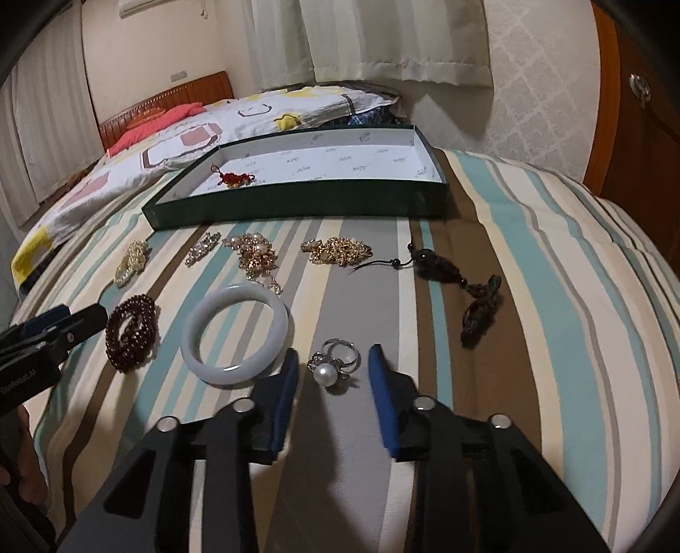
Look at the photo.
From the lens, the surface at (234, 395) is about 12.1cm away.
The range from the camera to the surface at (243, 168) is 35.1cm.
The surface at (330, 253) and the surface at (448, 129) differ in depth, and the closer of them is the surface at (330, 253).
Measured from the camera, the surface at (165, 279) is 19.5cm away.
